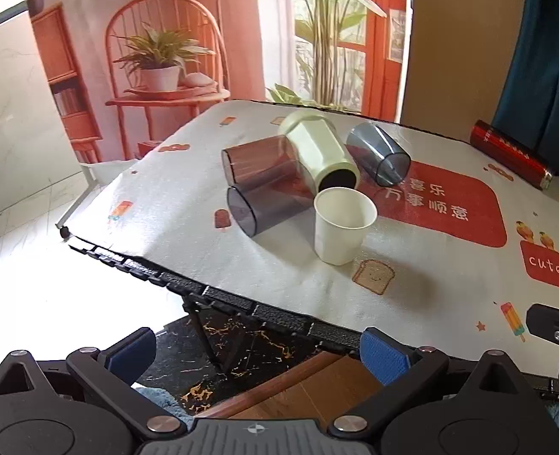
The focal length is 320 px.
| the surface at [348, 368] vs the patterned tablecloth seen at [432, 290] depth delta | 41.2 cm. |
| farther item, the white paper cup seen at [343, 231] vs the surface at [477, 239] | The surface at [477, 239]. |
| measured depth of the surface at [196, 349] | 79.2 cm. |
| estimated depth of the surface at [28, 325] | 80.6 cm. |
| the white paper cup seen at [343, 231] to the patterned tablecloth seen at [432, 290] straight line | 13.0 cm. |
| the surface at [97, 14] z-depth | 71.2 cm. |
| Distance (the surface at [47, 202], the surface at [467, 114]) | 178.2 cm. |
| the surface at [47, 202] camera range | 131.2 cm. |
